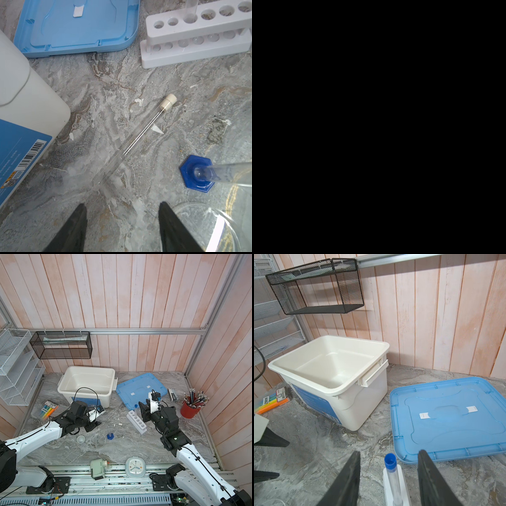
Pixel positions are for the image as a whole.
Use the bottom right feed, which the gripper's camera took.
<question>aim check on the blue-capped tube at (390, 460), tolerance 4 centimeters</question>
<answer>no</answer>
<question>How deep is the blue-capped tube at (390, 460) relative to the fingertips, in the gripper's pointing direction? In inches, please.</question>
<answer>about 2.2 inches</answer>
